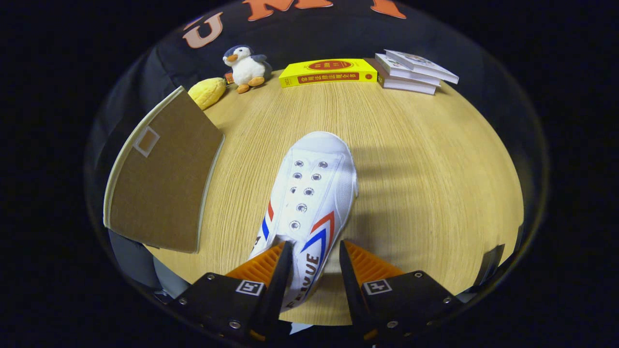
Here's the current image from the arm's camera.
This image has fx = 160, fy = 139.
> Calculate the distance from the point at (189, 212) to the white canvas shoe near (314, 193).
19.4 cm
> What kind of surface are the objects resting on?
They are on a light wood-grain tabletop.
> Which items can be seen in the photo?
Shoe, penguin plush, yellow book, stack of white books, yellow rounded object, brown panel, orange letters, gripper
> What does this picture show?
A two-fingered gripper is positioned at a white sneaker with red and blue stripes on a wooden table, with a plush penguin, books and other items around it.
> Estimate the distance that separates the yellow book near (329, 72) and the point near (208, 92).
39.7 cm
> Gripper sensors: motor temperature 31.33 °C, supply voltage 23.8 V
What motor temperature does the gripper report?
31.33 °C
